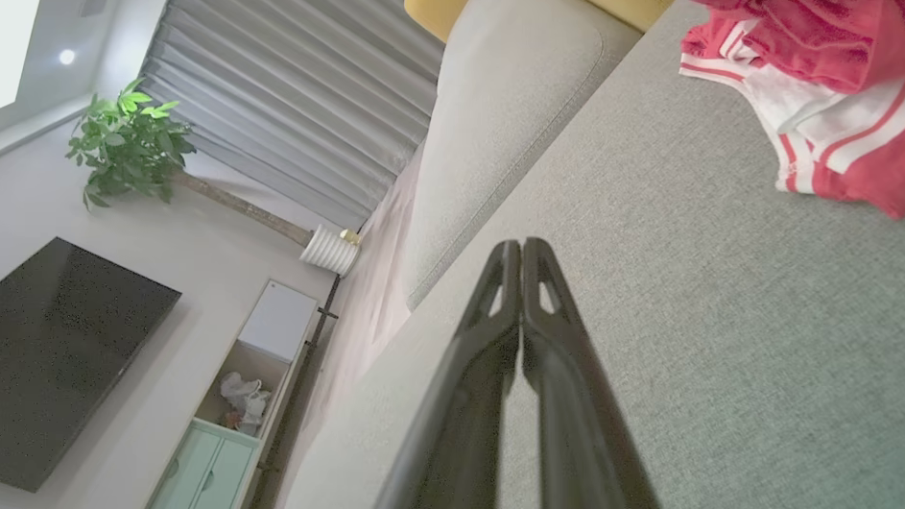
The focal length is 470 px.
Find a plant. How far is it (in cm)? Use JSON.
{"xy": [129, 139], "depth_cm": 300.1}
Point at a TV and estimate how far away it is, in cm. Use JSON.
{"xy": [18, 370], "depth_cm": 199.2}
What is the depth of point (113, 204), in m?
3.01
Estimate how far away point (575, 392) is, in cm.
6.8
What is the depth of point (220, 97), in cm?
378.9
